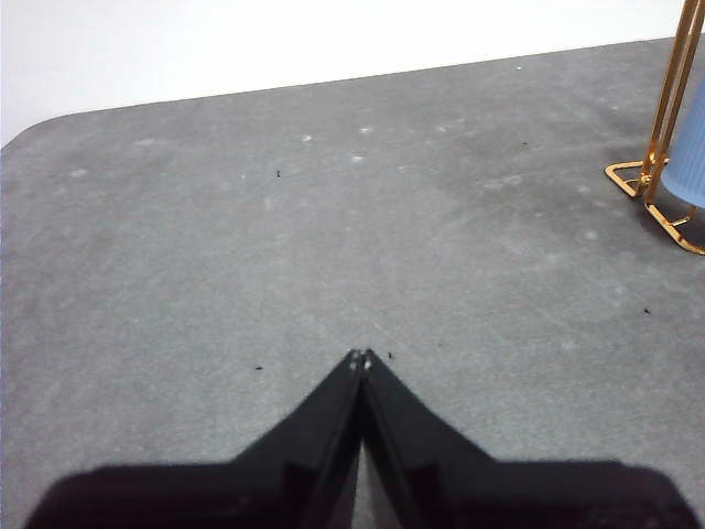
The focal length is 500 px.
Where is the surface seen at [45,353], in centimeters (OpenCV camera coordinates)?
(-18.9, 5.3, 30.2)

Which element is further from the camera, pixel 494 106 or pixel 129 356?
pixel 494 106

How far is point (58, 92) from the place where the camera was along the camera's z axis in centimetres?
67.8

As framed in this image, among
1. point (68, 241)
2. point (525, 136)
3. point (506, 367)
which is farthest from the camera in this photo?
point (525, 136)

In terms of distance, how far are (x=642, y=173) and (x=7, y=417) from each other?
43.1 centimetres

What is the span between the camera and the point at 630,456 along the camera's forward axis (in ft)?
0.699

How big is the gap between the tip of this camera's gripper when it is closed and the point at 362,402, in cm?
2.2

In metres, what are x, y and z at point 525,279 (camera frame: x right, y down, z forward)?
(0.103, 0.009, 0.312)

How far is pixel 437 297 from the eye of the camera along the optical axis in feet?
1.008

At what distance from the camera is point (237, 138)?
1.824 feet

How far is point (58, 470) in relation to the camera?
236mm

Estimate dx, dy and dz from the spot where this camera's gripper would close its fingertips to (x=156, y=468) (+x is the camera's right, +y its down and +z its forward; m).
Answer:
(-0.023, -0.004, -0.076)

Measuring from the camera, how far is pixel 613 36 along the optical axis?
27.73 inches

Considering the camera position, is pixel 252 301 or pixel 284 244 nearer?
pixel 252 301

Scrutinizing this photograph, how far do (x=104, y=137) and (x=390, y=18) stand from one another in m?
0.393

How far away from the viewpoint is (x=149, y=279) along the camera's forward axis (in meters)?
0.352

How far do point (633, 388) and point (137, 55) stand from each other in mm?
685

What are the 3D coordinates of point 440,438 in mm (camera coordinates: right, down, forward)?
(13, 29, 85)

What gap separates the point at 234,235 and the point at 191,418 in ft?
0.560

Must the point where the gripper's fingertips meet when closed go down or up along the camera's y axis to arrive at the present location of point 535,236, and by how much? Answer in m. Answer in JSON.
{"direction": "up", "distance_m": 0.047}

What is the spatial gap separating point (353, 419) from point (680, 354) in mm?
218

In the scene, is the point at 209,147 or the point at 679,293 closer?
the point at 679,293

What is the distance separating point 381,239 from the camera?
36.3cm

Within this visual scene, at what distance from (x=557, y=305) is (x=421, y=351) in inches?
3.40

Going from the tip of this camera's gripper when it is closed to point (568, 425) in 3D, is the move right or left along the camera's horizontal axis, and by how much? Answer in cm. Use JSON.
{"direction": "right", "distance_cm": 9.4}

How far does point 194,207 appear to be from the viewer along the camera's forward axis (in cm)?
43.3

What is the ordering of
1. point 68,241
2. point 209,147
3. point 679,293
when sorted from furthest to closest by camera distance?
point 209,147 → point 68,241 → point 679,293
